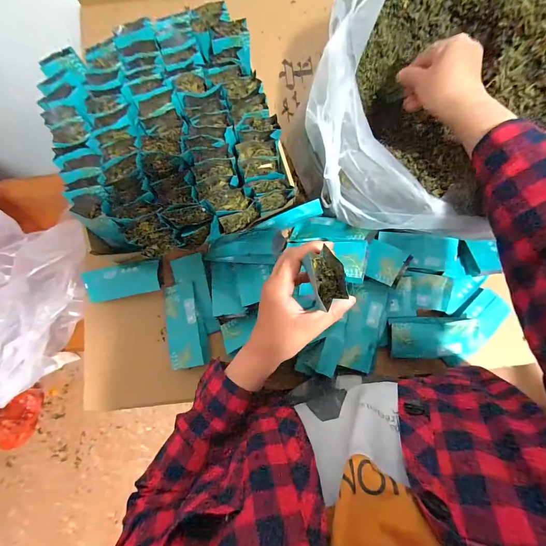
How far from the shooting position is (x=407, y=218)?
36.7 centimetres

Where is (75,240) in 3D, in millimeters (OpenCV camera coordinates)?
(-340, -57, 495)

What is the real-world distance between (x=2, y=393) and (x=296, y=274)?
58.0 cm

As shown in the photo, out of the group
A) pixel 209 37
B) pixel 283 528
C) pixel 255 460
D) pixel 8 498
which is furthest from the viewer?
pixel 8 498

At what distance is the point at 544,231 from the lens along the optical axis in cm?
24.7

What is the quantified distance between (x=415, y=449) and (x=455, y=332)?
264 mm

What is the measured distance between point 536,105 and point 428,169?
131 mm

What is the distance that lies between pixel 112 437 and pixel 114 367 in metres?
0.775

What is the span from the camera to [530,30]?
1.107 feet

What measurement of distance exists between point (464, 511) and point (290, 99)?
1.992 feet

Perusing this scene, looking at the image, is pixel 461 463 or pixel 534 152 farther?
pixel 534 152

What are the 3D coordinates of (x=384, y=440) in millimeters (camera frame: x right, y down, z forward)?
(93, 139, 240)

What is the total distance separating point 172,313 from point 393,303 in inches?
13.94

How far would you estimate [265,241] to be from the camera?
46.3 centimetres

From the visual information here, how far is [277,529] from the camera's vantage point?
0.645 ft

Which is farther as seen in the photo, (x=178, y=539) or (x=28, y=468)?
(x=28, y=468)

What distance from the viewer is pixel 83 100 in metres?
0.405

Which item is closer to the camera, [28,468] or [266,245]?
[266,245]

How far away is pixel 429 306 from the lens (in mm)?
453

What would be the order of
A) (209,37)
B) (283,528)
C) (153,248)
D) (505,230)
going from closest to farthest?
(283,528)
(505,230)
(153,248)
(209,37)

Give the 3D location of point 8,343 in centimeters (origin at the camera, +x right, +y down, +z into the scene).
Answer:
(-45.1, 12.1, 49.1)

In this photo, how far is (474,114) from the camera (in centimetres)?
31.2

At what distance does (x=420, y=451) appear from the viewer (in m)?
0.224
